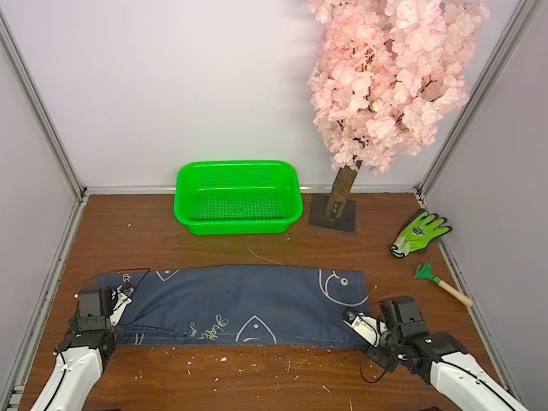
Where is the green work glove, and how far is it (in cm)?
(426, 227), 110.9 cm
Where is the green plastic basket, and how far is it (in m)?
(220, 197), 1.211 m
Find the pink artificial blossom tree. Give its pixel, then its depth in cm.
(396, 47), 66.1 cm
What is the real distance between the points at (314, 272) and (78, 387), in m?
0.65
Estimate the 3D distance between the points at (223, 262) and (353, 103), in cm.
55.2
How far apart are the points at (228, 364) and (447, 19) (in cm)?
87.0
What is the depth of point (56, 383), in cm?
52.1
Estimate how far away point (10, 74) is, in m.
0.91
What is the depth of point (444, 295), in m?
0.97
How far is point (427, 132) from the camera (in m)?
0.75
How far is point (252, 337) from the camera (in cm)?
88.5
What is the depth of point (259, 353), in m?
0.88
